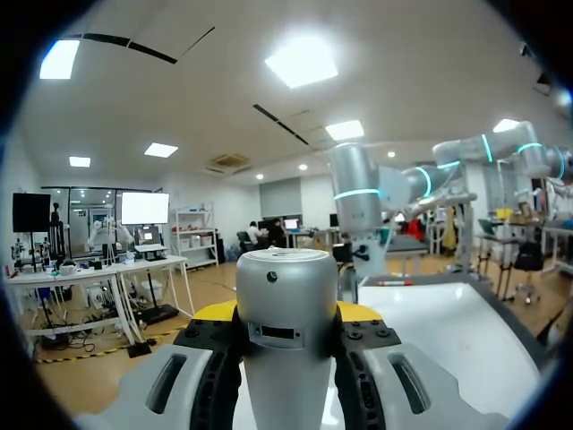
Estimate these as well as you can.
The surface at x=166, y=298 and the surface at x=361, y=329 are 3.1m apart.
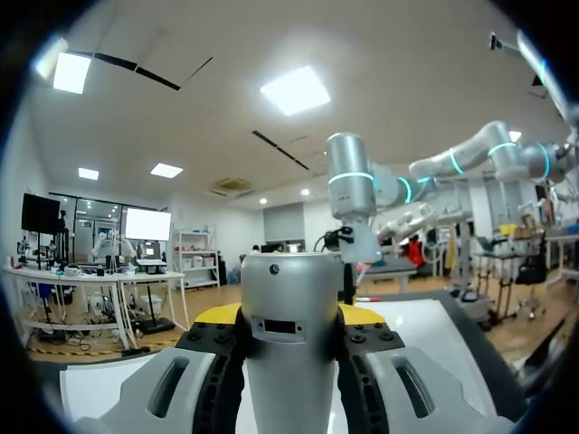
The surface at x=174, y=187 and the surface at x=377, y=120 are 4.7m apart.
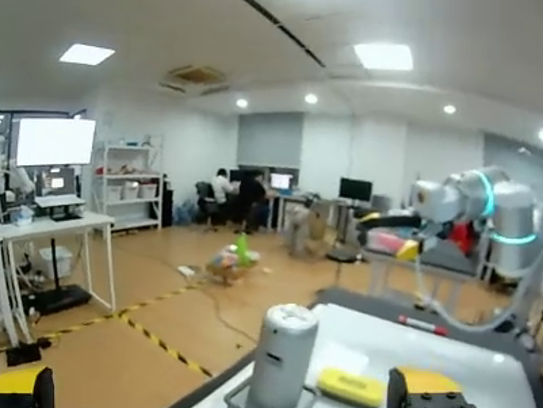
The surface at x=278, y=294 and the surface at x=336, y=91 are 3.2m apart.
